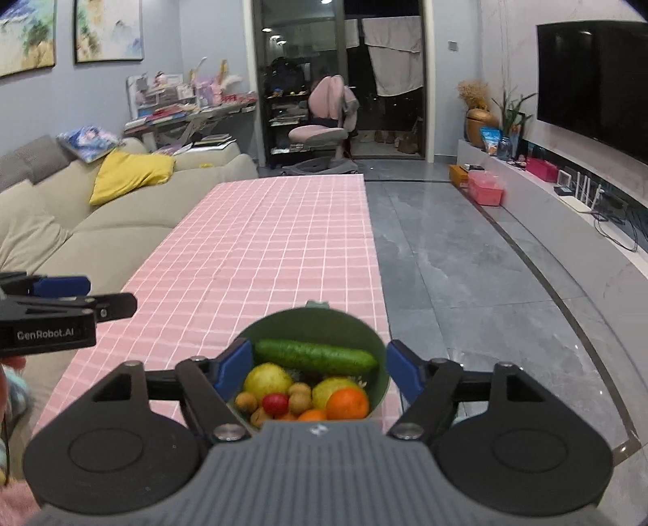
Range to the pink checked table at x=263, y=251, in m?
about 0.707 m
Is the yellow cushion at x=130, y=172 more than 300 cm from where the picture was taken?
no
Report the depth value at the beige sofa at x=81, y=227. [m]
about 0.992 m
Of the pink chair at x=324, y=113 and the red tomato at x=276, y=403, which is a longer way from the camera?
the pink chair
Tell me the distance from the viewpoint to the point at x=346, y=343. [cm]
about 39.5 cm
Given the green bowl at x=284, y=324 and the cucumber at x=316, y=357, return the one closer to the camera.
the cucumber
